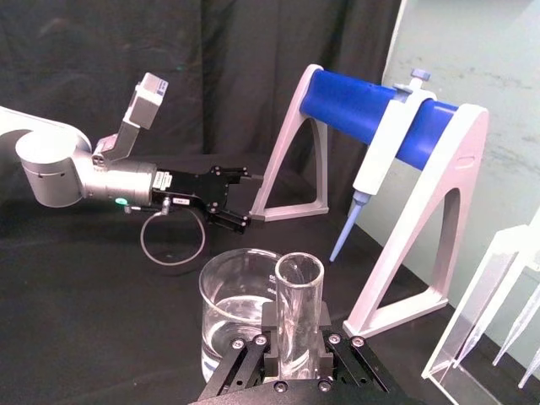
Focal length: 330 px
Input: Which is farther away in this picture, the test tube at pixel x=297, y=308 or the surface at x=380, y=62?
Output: The surface at x=380, y=62
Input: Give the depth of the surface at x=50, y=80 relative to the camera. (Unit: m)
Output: 0.70 m
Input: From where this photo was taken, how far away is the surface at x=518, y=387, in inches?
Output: 14 in
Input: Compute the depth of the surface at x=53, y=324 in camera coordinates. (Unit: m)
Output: 0.36 m
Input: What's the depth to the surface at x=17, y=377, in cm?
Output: 31 cm
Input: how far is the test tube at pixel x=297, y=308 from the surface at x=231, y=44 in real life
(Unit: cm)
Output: 79 cm
